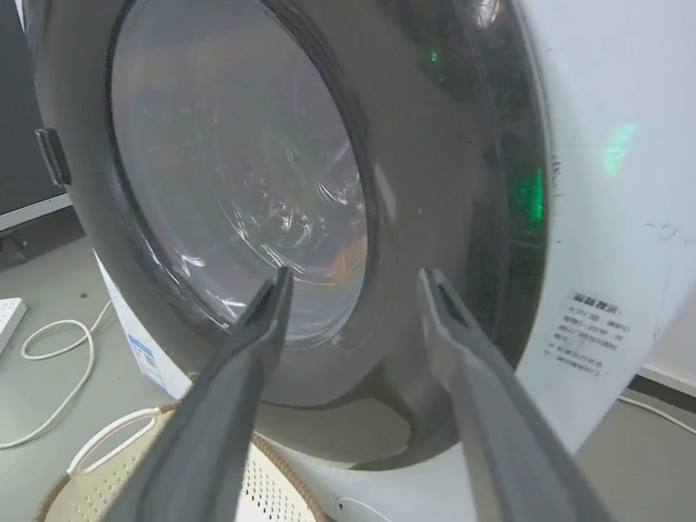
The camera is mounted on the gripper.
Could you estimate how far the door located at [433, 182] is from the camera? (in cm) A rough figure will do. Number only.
16
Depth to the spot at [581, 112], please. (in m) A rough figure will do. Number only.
0.15
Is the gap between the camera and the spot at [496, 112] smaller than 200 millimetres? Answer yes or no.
Yes.
